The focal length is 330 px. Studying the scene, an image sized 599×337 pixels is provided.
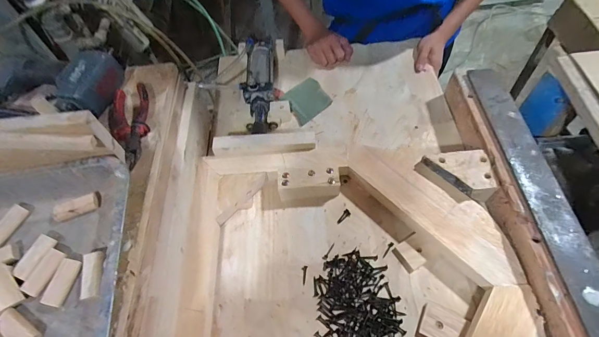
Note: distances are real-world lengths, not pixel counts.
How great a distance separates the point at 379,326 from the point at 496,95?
0.43 metres

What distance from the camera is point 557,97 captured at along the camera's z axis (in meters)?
0.54

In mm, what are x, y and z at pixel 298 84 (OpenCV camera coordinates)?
(-3, -187, 737)

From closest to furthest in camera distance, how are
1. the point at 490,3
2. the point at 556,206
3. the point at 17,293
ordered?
the point at 17,293
the point at 556,206
the point at 490,3

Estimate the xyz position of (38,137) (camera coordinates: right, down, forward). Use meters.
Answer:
(-0.309, -0.037, 0.391)

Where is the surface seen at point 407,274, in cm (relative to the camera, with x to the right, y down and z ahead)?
(16.7, 16.5, 51.4)

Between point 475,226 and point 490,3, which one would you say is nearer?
point 475,226

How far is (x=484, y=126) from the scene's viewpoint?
560mm

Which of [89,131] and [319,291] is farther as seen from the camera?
[319,291]

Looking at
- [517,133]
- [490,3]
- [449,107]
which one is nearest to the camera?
[517,133]

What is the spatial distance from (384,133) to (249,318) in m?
0.42

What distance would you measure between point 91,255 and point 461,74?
0.66m

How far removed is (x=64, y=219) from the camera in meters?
0.42

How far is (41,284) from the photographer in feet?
1.23

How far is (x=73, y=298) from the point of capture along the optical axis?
0.37 metres

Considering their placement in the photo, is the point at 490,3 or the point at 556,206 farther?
the point at 490,3

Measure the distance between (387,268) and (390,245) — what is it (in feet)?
0.13

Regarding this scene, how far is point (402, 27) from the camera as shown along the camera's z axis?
2.480ft

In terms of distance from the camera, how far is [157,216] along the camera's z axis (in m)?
0.47

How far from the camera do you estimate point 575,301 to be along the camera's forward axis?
0.41 m

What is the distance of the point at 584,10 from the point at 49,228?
126.3 cm

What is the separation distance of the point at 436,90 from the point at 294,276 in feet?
1.59

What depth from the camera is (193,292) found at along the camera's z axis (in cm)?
48.7
